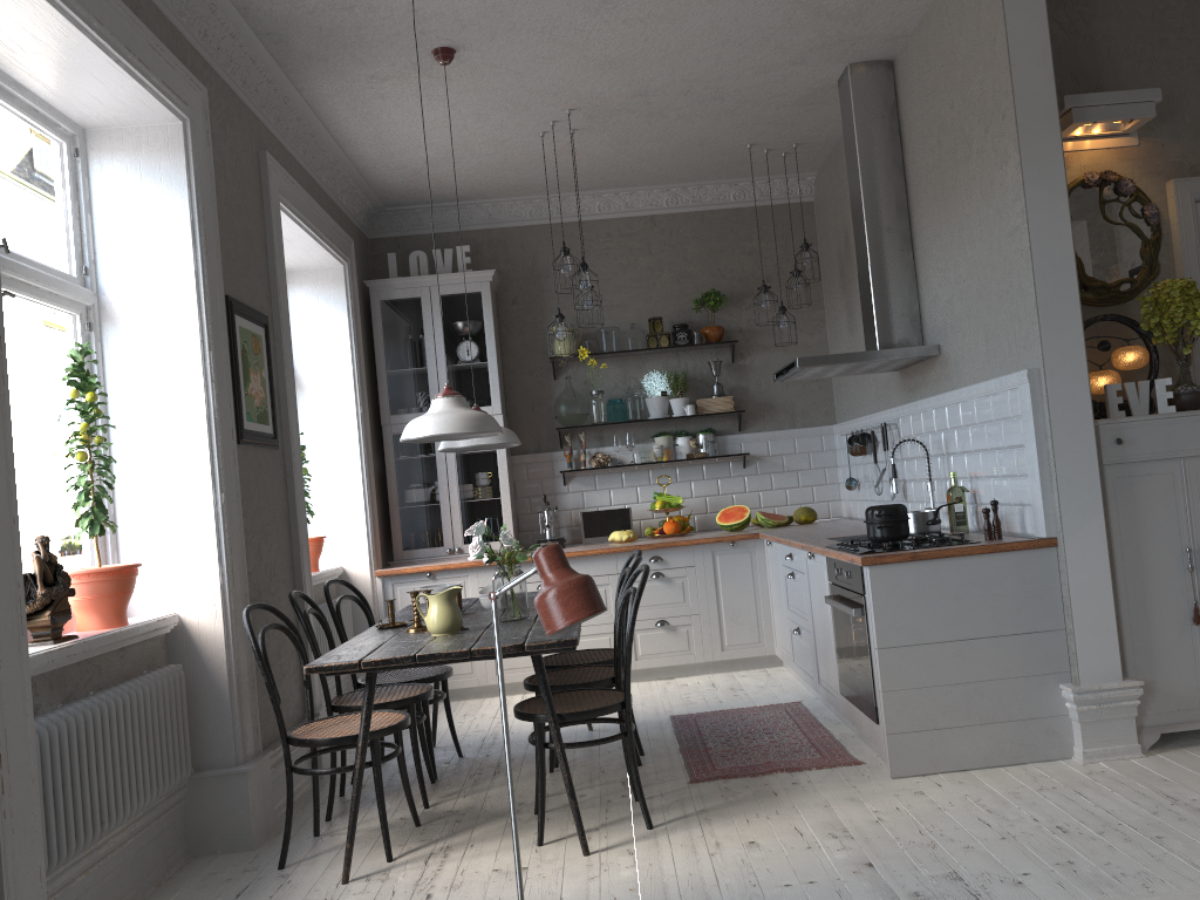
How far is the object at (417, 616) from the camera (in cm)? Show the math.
Edges: (417, 589), (417, 632)
True size ≈ 17.0 cm
Size in the image = 632 − 589 = 43 px
Focal length ≈ 1040 px
Distance = focal length × true size / size in the image = 1040 × 17.0 / 43 = 411.2 cm
